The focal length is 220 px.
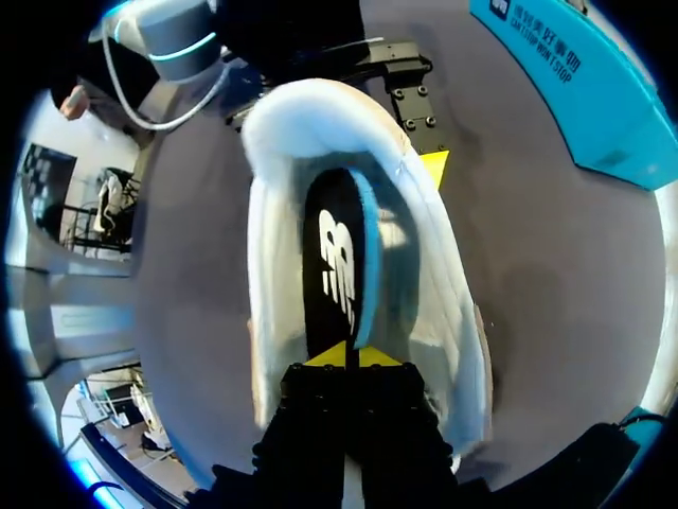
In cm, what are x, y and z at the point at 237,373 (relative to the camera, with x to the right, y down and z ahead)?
(-11.6, 11.2, 17.9)

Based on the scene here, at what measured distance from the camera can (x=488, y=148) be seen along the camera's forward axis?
5.91 inches

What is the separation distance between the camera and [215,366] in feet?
0.61

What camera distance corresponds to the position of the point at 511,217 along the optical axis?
0.473 ft

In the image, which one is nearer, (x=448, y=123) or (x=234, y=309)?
(x=448, y=123)

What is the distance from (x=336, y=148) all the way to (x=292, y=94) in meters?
0.03

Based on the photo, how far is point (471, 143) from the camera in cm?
15.3

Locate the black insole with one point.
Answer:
(337, 265)

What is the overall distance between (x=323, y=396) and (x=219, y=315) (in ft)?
0.55

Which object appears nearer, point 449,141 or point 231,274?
point 449,141

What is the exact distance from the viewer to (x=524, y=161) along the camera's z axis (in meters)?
0.14

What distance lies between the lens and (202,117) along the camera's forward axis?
22.4 cm

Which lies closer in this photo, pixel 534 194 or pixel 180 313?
pixel 534 194

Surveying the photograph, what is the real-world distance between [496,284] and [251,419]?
26.6 centimetres

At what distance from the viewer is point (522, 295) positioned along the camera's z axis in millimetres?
139

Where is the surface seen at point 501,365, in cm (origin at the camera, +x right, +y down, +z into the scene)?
(12.0, 8.5, 13.8)

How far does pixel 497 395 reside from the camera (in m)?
0.14

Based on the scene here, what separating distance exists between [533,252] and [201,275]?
0.31 m
